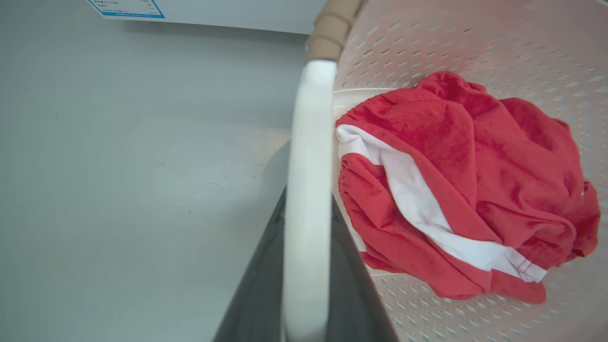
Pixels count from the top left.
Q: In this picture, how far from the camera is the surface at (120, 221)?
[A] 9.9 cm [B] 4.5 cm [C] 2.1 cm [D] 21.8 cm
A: D
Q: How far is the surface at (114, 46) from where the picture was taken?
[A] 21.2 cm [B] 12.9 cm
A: A
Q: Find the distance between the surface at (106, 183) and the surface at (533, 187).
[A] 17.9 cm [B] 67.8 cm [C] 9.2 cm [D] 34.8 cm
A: D
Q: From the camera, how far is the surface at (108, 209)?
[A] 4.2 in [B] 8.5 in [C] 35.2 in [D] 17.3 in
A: B
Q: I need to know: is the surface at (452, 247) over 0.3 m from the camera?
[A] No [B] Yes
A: A
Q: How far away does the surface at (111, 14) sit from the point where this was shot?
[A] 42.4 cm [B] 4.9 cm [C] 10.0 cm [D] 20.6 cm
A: D
